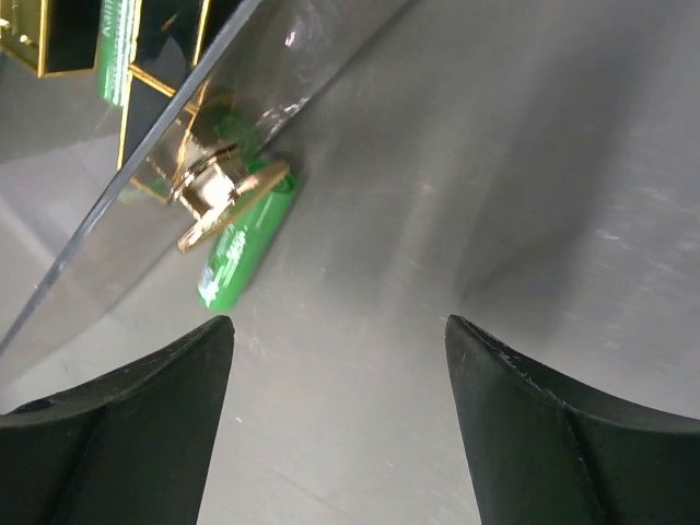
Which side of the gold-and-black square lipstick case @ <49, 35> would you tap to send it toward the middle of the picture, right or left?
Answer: left
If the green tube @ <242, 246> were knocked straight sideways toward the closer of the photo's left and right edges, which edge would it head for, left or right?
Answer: left
